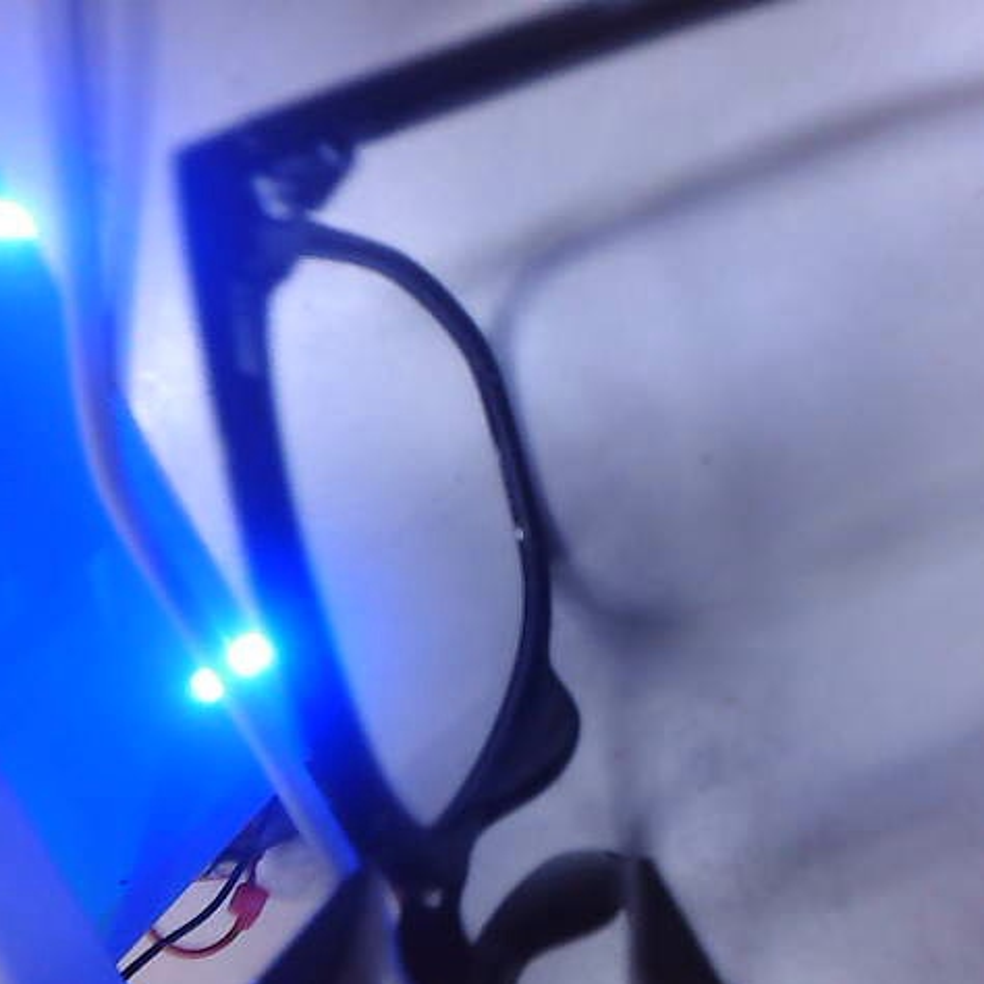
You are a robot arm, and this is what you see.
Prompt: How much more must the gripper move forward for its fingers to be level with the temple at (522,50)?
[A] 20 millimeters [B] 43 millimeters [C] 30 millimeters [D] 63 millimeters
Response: D

